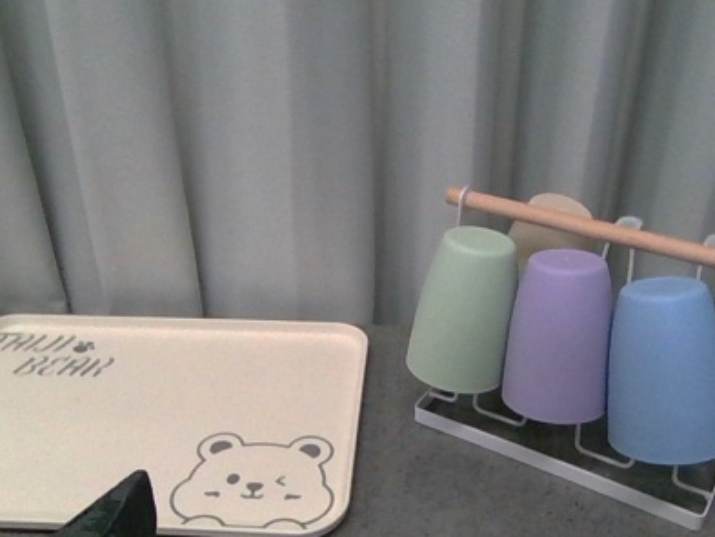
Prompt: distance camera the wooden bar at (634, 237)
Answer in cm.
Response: It's 50.4 centimetres away.

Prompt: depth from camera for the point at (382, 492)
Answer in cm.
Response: 51.8 centimetres, roughly.

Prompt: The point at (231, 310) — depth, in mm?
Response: Roughly 753 millimetres.

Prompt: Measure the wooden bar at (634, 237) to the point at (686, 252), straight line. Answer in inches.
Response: Approximately 1.4 inches.

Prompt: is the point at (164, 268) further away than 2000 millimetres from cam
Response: no

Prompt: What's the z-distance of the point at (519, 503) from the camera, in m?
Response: Roughly 0.504 metres.

